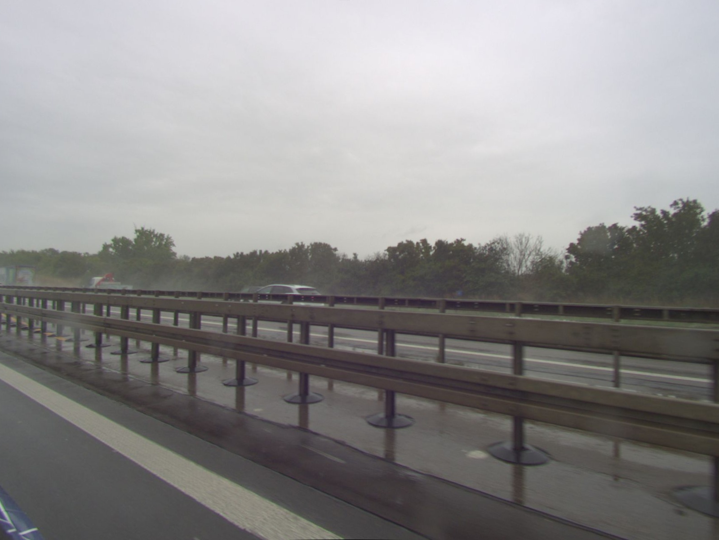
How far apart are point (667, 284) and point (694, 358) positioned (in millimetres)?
24776

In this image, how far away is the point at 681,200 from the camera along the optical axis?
82.7ft

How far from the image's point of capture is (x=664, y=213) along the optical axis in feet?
85.4

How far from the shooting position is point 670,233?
2462 centimetres

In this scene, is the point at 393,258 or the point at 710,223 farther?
the point at 393,258

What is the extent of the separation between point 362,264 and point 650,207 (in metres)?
20.2

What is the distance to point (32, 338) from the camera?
1091 centimetres

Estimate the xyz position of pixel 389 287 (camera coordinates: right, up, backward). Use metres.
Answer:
(2.34, -1.30, -34.70)

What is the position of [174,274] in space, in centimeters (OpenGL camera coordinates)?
(-2311, -57, -5540)

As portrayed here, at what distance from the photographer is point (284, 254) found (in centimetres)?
4238

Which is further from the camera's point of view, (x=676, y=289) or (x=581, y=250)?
(x=581, y=250)

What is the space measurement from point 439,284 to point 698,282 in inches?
569

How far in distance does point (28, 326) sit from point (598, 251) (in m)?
28.4

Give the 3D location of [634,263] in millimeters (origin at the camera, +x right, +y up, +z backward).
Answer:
(15588, 339, -25872)

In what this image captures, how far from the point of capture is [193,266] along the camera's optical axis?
5682 cm

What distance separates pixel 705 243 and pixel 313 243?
2926 centimetres

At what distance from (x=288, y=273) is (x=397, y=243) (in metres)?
15.5

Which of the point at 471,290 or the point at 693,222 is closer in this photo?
the point at 693,222

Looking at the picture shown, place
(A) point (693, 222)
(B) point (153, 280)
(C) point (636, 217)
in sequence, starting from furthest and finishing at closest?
(B) point (153, 280) > (C) point (636, 217) > (A) point (693, 222)

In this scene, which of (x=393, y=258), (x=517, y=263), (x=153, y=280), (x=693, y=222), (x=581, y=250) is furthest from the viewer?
(x=153, y=280)

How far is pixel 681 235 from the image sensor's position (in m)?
23.6

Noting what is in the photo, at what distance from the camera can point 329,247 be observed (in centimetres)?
4334

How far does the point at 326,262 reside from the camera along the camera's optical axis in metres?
39.1
